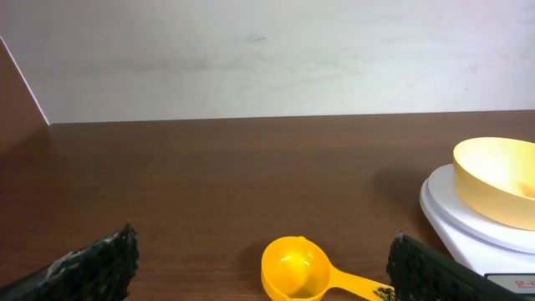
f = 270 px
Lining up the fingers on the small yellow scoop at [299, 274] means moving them 3 centimetres to the right and 16 centimetres down.
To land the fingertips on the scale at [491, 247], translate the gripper 22 centimetres to the right, 13 centimetres down and 13 centimetres forward.
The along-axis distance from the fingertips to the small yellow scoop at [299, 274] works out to 12 centimetres.
